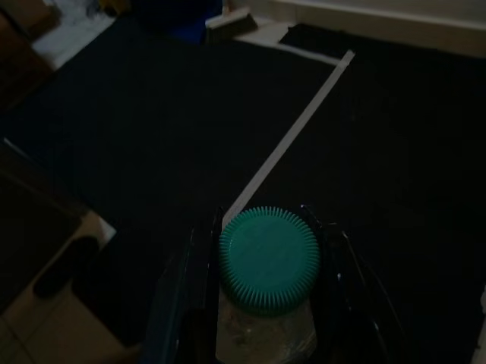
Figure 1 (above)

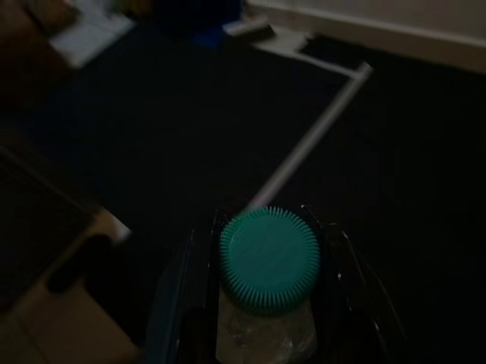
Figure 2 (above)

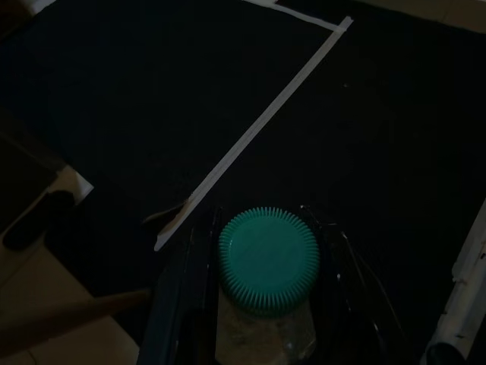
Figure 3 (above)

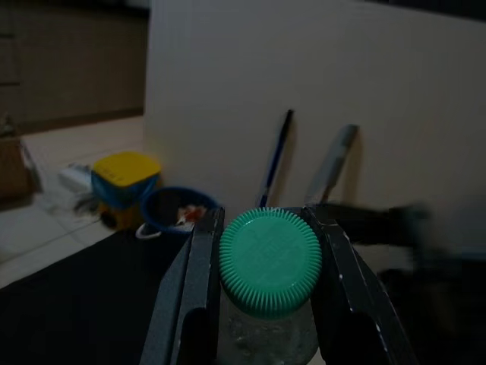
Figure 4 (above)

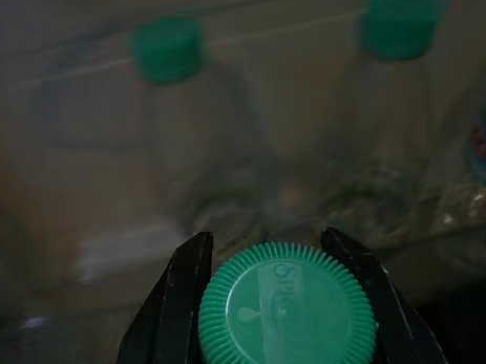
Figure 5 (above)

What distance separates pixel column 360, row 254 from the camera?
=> 3.6 inches
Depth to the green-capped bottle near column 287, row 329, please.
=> 2.7 inches
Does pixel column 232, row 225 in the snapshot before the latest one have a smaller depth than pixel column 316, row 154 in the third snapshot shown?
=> yes
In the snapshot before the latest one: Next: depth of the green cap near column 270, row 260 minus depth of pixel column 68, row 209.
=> -49.2 inches
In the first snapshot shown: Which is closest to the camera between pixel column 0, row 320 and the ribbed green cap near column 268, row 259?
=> the ribbed green cap near column 268, row 259
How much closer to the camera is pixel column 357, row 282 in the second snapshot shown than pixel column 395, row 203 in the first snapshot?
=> 31.2 inches
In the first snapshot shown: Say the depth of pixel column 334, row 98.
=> 43.7 inches
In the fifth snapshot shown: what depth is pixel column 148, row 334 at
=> 3.0 inches
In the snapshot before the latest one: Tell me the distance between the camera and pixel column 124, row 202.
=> 47.4 inches
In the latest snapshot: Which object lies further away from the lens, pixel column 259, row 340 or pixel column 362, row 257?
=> pixel column 362, row 257
